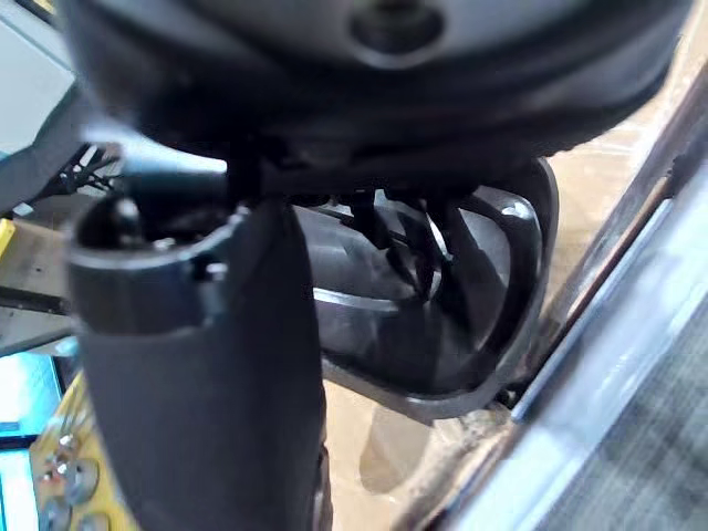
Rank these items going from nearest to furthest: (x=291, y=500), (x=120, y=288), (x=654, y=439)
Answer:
(x=120, y=288)
(x=291, y=500)
(x=654, y=439)

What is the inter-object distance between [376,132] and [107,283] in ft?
0.14

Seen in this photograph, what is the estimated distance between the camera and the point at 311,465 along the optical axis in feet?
0.22

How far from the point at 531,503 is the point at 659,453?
0.173 ft

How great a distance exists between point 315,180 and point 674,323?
157mm

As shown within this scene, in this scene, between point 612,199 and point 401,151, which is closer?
point 401,151

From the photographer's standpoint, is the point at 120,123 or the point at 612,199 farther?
the point at 612,199

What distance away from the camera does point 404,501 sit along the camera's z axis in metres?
0.16

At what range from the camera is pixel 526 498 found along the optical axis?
142 millimetres

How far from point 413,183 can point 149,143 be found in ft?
0.15

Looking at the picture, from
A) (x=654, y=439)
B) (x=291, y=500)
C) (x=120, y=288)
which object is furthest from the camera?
(x=654, y=439)

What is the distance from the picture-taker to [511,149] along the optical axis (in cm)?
5.9

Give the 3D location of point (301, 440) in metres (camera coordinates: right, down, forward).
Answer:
(-0.012, 0.032, 0.063)

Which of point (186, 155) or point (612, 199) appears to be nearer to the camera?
point (186, 155)

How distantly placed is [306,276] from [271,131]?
0.03m

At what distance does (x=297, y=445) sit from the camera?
62mm

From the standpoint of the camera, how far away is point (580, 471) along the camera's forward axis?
13.9 cm

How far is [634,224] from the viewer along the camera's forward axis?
0.530ft

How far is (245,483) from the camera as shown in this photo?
2.10 inches

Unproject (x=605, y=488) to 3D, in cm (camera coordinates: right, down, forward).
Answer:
(9.5, 8.5, 13.1)

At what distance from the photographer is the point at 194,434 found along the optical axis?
0.05m

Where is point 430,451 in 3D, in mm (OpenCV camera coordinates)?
(33, 87, 163)
